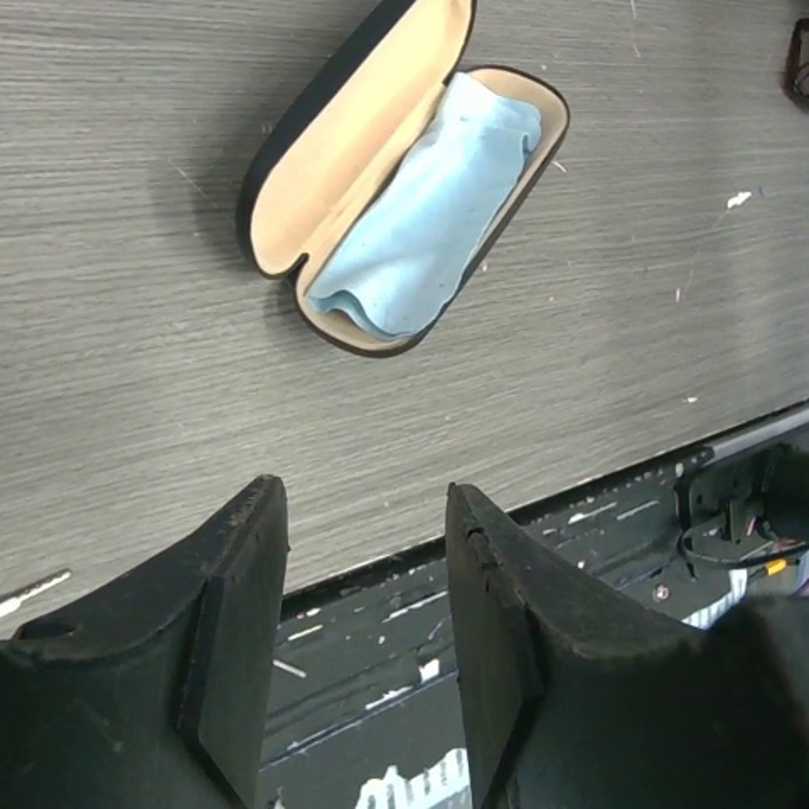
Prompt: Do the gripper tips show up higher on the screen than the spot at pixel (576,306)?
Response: No.

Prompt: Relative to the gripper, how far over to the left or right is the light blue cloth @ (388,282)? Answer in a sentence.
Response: Measured sideways from the fingers, the position of the light blue cloth is 0.8 cm right.

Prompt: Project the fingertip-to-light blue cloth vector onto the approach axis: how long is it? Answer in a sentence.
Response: The fingertips would come level with the light blue cloth after a forward move of 14.8 cm.

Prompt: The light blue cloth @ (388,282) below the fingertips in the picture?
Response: No.

